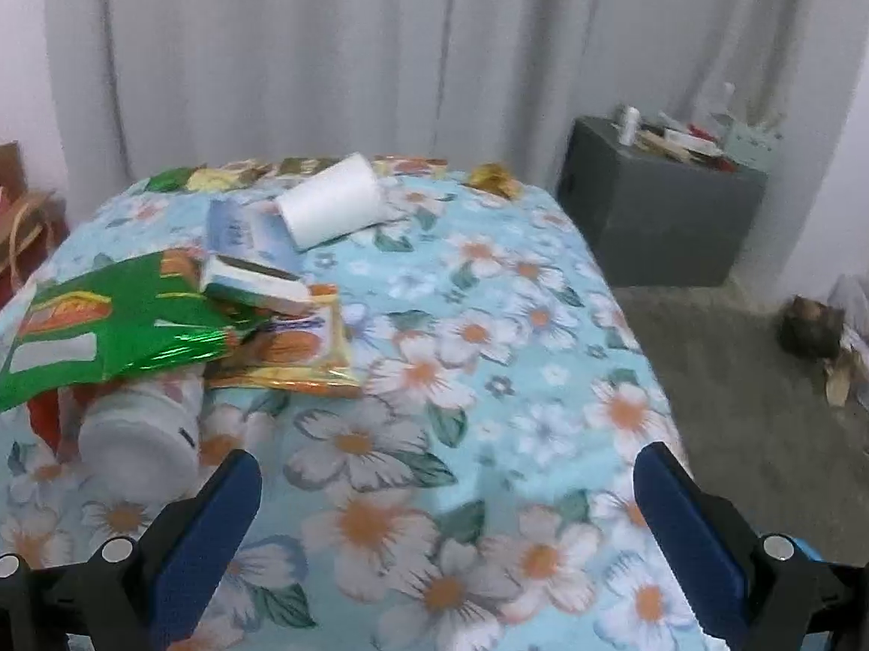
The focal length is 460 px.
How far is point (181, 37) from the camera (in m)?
0.854
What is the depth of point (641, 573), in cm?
20.3
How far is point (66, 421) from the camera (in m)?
0.223
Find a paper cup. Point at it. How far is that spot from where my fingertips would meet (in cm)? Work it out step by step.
Where the fingertips would meet: pixel (448, 451), depth ≈ 12.9 cm
Paper cup: pixel (342, 200), depth ≈ 37.7 cm
Forward = object depth - fingertip depth = 37.7 - 12.9 = 24.8 cm
Right of the fingertips ≈ -8.8 cm
Down from the fingertips ≈ -14.2 cm
Distance = √(forward² + right² + down²) = √(24.8² + (-8.8)² + (-14.2)²) = 29.9 cm
